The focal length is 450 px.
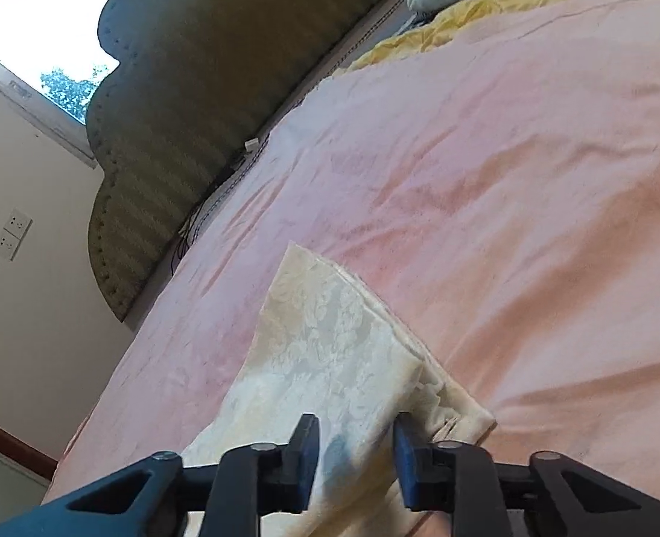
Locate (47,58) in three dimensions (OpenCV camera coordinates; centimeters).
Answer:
(-101.8, -78.7, 127.3)

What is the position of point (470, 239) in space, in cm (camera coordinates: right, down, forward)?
(6.3, -1.4, 19.9)

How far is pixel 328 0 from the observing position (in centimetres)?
145.1

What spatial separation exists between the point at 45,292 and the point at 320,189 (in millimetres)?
1418

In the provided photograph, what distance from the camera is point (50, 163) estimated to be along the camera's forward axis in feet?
4.348

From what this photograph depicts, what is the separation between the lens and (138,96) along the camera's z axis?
133.6 centimetres

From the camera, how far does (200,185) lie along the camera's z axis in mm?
1472

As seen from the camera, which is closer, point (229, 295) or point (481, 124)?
point (481, 124)

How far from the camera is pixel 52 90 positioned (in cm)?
130.4

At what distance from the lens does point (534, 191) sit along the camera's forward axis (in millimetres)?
179

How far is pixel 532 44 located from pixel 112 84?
1.422m

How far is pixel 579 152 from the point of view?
0.548 ft

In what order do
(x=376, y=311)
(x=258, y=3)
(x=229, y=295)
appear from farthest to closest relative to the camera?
(x=258, y=3) → (x=229, y=295) → (x=376, y=311)

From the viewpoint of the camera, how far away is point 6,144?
1.253m

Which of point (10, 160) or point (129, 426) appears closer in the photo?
point (129, 426)

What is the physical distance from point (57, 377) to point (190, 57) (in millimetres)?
1247

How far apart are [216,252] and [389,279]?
425mm

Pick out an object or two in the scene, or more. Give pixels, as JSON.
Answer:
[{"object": "window", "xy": [29, 18]}]
